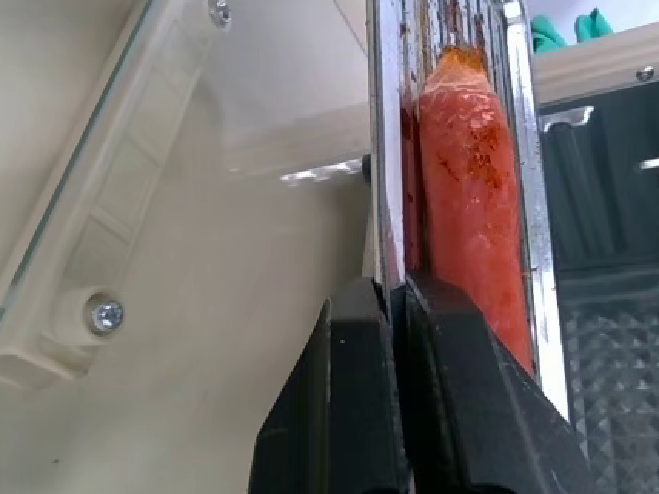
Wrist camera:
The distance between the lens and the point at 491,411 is 63 mm.
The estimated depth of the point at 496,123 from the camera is 112 mm.
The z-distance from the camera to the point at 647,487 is 297 mm.
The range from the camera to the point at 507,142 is 113 mm.
